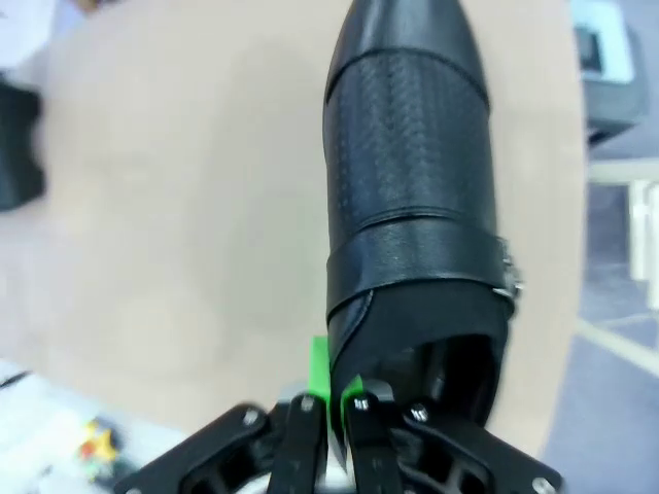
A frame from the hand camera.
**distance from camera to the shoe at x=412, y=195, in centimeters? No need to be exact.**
12

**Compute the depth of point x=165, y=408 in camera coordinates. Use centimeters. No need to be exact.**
45

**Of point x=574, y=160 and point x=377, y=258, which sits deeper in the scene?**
point x=574, y=160

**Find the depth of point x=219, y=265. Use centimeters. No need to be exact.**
38

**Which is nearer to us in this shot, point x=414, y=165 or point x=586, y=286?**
point x=414, y=165

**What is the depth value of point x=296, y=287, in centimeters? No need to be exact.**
36

